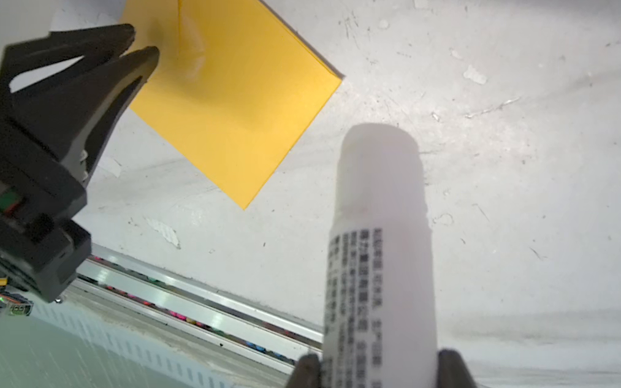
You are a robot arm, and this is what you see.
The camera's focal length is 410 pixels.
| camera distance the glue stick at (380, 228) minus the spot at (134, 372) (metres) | -0.363 |
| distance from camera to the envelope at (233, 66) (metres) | 0.212 |
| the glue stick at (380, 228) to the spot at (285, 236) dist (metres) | 0.176 |
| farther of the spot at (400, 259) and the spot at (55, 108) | spot at (55, 108) |
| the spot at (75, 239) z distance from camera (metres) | 0.170 |
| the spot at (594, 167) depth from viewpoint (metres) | 0.158 |
